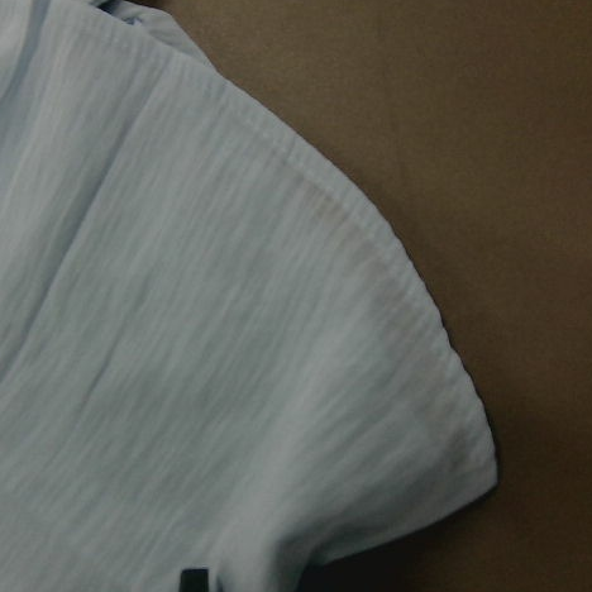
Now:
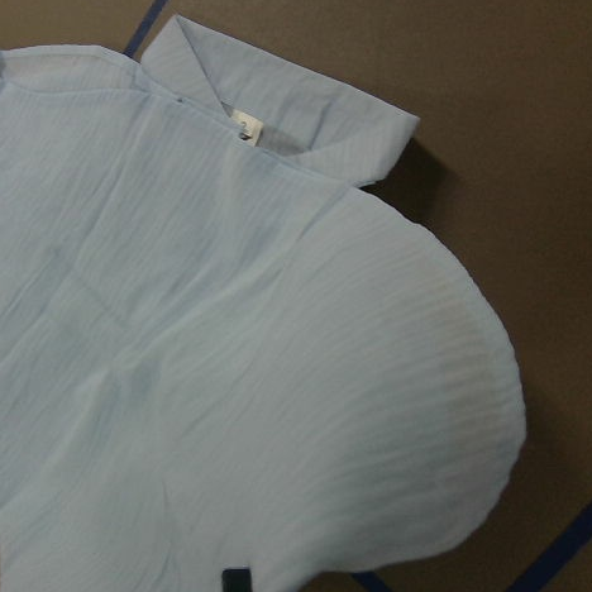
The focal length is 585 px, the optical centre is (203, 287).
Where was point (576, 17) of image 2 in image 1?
out of view
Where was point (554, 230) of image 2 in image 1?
out of view
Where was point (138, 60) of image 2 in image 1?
out of view
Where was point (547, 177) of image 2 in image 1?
out of view
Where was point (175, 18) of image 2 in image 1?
out of view
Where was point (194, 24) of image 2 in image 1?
out of view
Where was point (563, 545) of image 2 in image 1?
out of view
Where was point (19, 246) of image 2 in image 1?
out of view
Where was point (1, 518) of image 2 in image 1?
out of view
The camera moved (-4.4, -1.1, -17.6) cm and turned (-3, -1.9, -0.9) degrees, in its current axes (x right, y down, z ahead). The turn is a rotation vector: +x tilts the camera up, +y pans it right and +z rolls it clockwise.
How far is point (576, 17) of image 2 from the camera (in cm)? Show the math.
Match in image 1: out of view, so can't triangulate
Depth by eye: about 30.0 cm
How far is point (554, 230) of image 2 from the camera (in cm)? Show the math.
Match in image 1: out of view, so can't triangulate
Depth by eye: about 29.5 cm
